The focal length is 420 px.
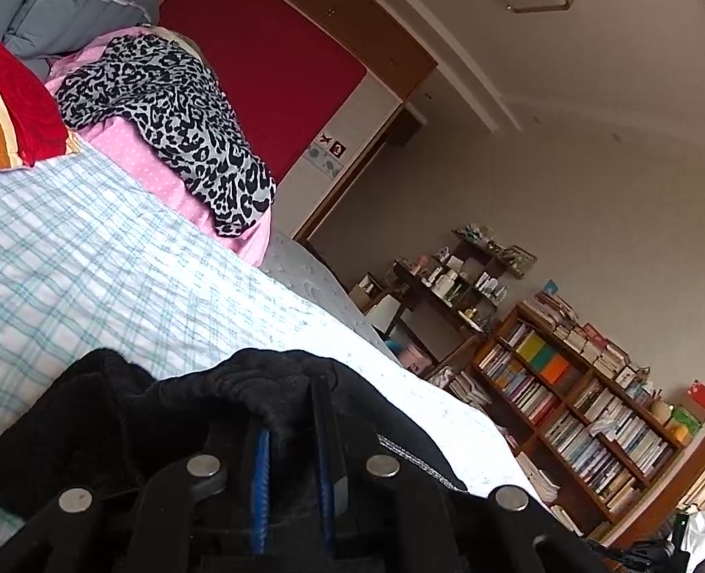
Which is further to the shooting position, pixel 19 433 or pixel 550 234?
pixel 550 234

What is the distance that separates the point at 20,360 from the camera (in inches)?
7.98

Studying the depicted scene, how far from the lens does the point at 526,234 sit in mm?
3428

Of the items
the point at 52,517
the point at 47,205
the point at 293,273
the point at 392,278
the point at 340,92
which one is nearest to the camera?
the point at 52,517

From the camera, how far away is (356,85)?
11.501 ft

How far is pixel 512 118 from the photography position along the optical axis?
413.1 centimetres

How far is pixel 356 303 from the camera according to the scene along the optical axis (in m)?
4.128

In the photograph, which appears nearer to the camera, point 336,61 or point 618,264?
point 618,264

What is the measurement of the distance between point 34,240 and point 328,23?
3864mm

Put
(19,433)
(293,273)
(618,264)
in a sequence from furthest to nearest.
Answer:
(618,264)
(293,273)
(19,433)

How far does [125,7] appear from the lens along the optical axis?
1299 mm

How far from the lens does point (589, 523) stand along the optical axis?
180.3 cm

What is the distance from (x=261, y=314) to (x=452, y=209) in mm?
3957

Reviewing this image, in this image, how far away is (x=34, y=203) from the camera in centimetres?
35.1

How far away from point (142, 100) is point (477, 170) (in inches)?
159.34

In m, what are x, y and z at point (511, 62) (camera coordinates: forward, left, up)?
(3.239, -1.533, 2.012)

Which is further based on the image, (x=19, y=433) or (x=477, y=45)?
(x=477, y=45)

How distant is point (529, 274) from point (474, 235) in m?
0.734

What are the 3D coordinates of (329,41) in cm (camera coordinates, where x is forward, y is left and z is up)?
(326.0, 13.6, 218.1)

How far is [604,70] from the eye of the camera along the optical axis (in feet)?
7.919

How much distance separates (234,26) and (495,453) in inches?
138.50

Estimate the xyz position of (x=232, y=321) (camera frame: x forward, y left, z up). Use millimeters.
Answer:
(574, 169, -51)

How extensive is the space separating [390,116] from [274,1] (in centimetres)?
166.8
